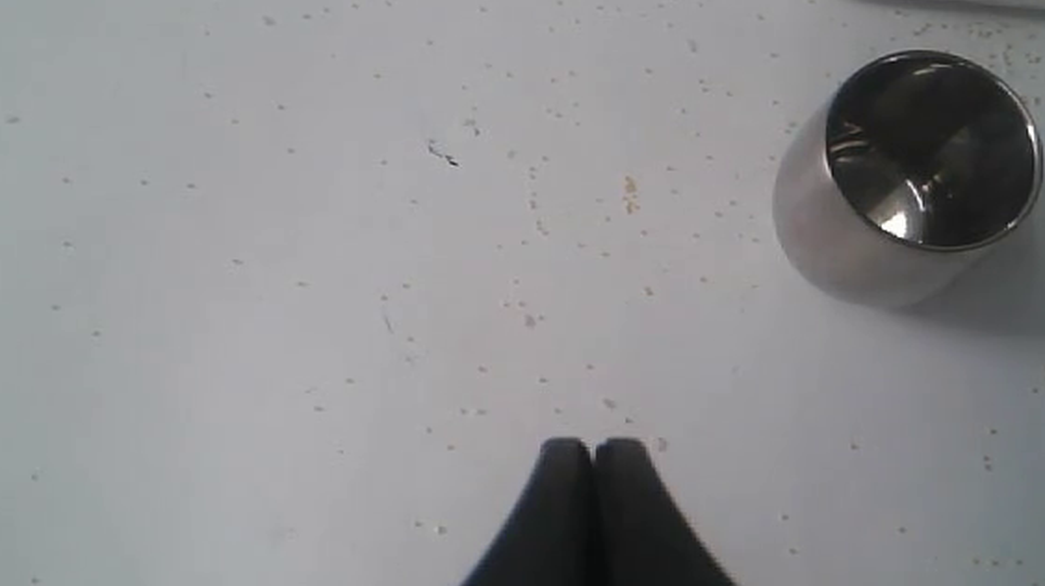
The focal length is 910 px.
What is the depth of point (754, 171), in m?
0.35
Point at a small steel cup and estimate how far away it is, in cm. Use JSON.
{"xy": [912, 173], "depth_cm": 33.6}
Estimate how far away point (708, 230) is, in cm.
34.4
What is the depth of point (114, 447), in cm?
31.2
